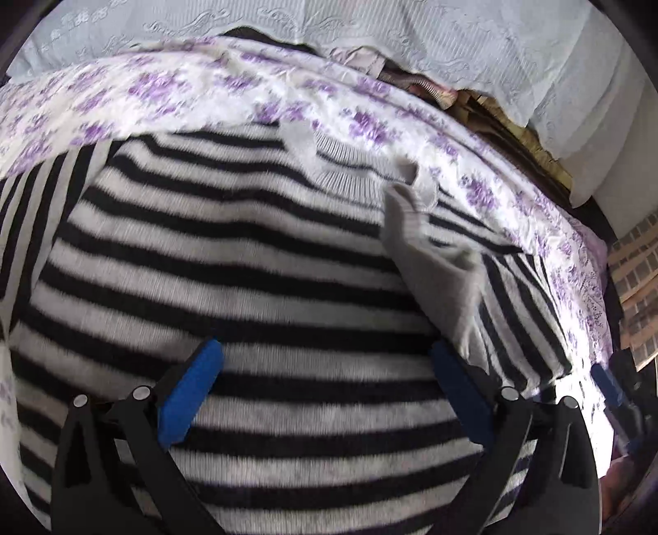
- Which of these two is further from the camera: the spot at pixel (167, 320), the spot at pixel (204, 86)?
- The spot at pixel (204, 86).
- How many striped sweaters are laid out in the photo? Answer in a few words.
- One striped sweater
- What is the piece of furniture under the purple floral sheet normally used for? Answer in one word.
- Sleeping
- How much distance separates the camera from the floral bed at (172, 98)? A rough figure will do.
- 17 centimetres.
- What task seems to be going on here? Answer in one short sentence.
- Someone is using grippers to handle or fold a sweater on a bed.
